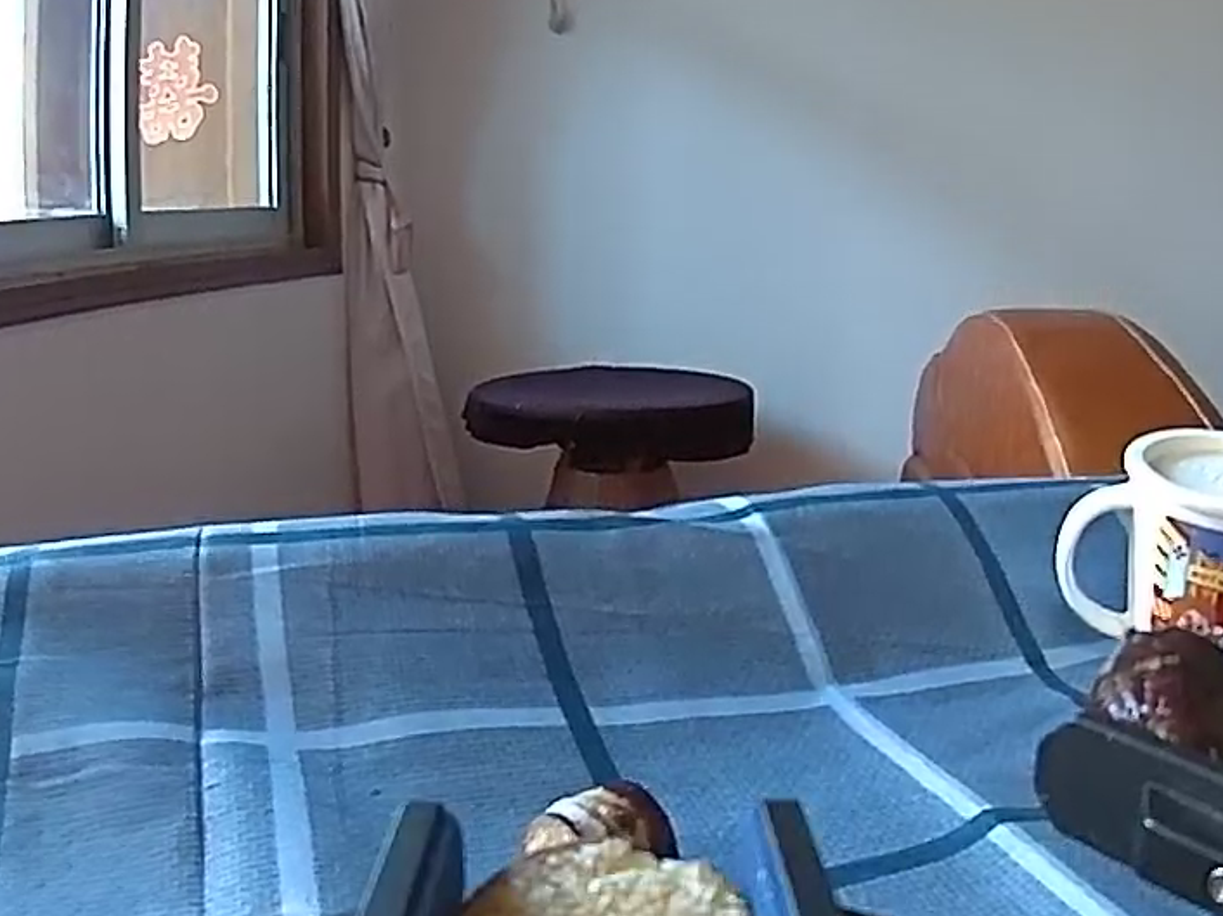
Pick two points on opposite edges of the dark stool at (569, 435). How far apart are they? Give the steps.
Actual size ≈ 57.8 cm
Edges: (467, 431), (751, 444)
Apparent size = √((751 - 467)² + (444 - 431)²) = 284 px
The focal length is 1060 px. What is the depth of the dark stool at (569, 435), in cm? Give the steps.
Distance from the camera = focal length · actual size / apparent size = 1060 · 57.8 / 284 = 215.7 cm
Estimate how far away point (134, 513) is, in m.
1.700
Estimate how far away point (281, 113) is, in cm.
211.9
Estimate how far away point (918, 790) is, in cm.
34.0
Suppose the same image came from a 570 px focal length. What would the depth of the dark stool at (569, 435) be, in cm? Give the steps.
Distance from the camera = focal length · actual size / apparent size = 570 · 57.8 / 284 = 116.0 cm
